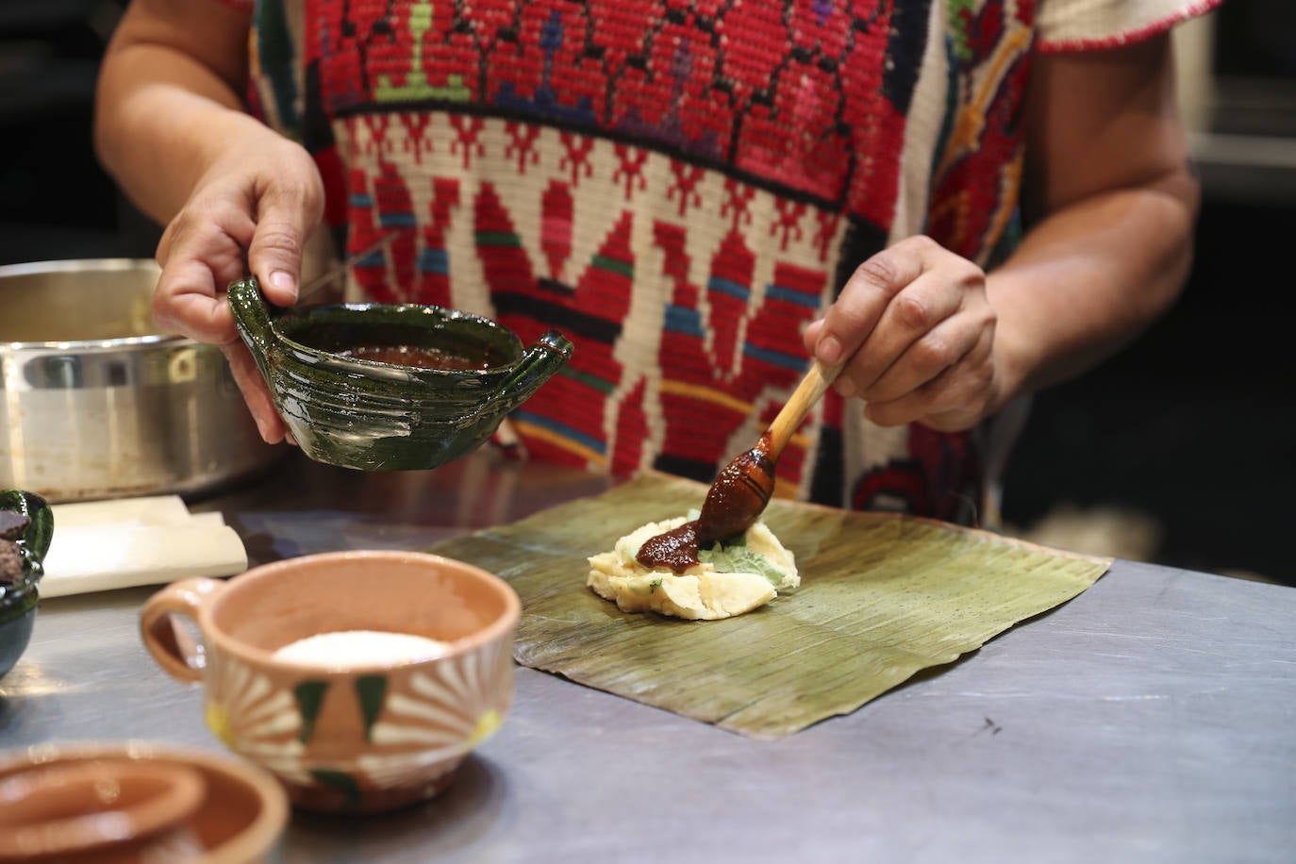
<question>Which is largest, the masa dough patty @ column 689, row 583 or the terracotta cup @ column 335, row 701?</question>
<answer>The terracotta cup.</answer>
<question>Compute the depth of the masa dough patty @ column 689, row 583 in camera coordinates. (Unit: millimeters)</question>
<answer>~853 millimetres.</answer>
